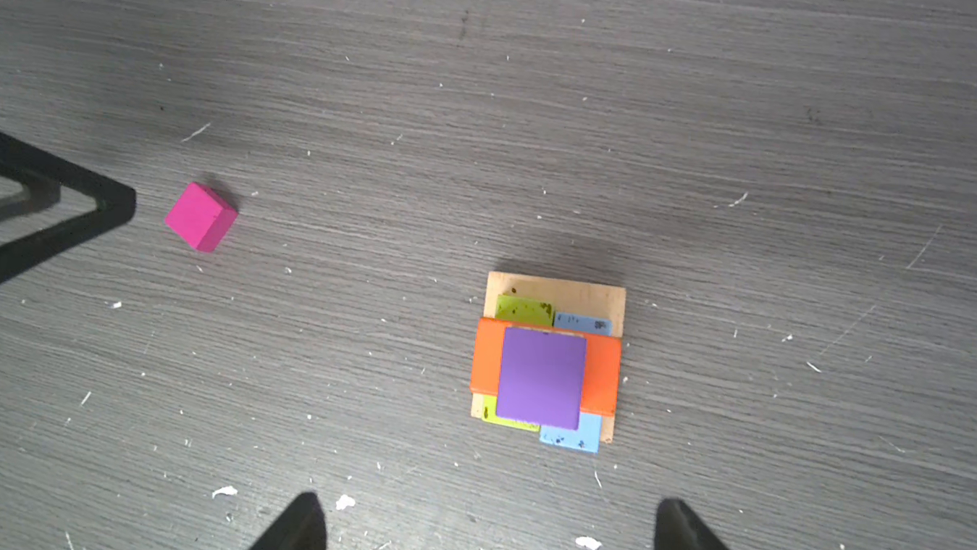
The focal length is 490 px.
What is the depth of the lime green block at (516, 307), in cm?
25.3
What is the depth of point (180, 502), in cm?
29.7
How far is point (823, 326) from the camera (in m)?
0.251
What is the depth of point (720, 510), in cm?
24.8
